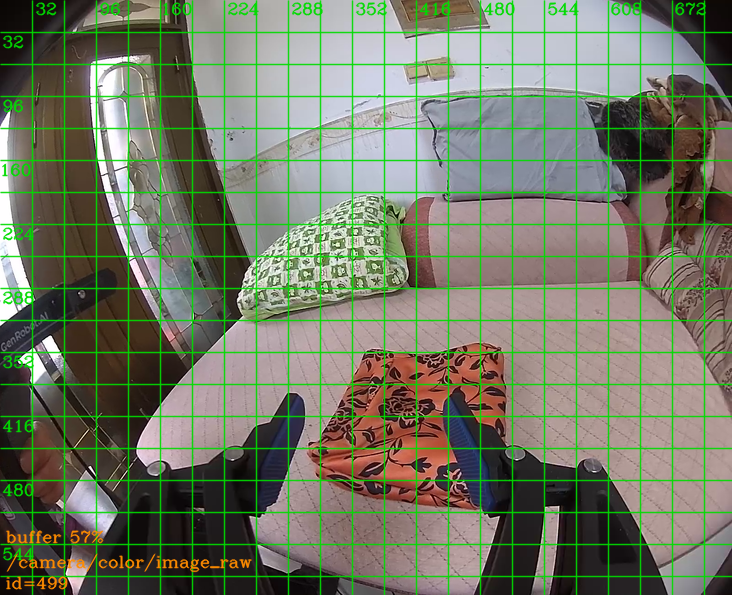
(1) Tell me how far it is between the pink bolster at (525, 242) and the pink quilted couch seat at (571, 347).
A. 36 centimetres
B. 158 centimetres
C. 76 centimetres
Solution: A. 36 centimetres
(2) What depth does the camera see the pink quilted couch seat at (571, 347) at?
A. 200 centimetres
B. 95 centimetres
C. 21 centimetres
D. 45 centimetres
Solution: D. 45 centimetres
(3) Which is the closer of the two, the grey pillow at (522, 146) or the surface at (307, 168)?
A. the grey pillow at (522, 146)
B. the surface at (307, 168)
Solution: A. the grey pillow at (522, 146)
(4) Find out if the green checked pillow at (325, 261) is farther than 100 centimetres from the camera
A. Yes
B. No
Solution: B. No
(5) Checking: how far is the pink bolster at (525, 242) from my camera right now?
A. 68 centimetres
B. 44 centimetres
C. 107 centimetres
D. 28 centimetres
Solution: A. 68 centimetres
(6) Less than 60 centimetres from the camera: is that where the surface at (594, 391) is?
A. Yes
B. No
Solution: A. Yes
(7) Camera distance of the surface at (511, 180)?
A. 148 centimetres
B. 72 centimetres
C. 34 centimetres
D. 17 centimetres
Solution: B. 72 centimetres
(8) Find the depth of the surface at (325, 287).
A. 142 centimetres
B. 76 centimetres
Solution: B. 76 centimetres
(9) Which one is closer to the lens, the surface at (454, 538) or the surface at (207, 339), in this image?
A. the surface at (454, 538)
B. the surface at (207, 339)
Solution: A. the surface at (454, 538)
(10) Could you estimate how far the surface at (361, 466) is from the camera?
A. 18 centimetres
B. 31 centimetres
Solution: B. 31 centimetres
